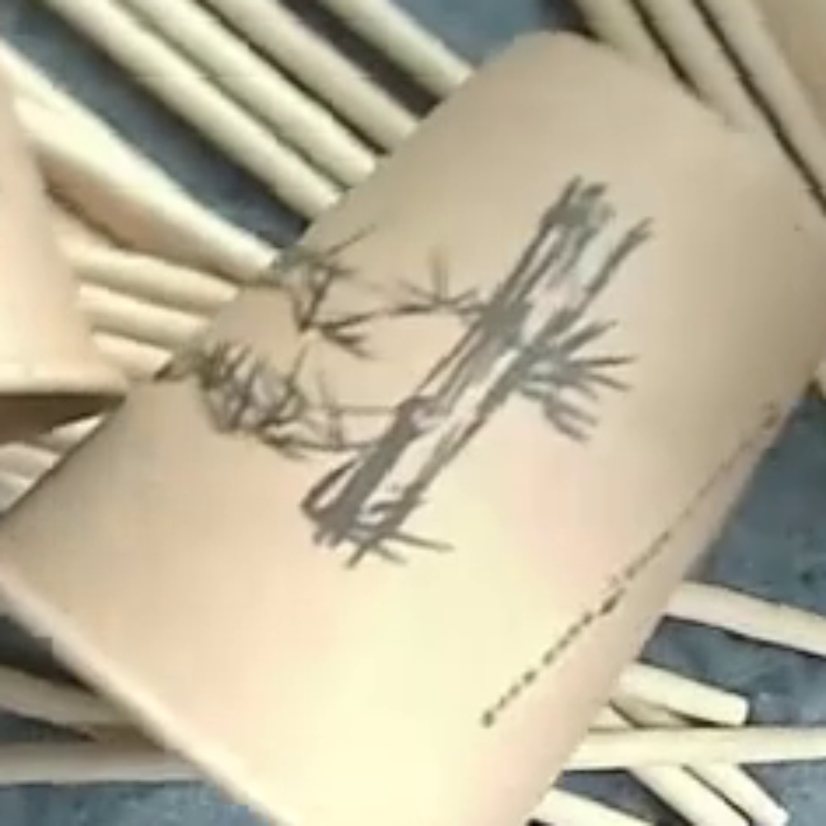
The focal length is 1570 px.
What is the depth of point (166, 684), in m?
0.144
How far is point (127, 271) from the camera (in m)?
0.212
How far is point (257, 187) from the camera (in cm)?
22.2
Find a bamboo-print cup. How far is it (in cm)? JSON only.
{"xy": [442, 491], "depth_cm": 15.0}
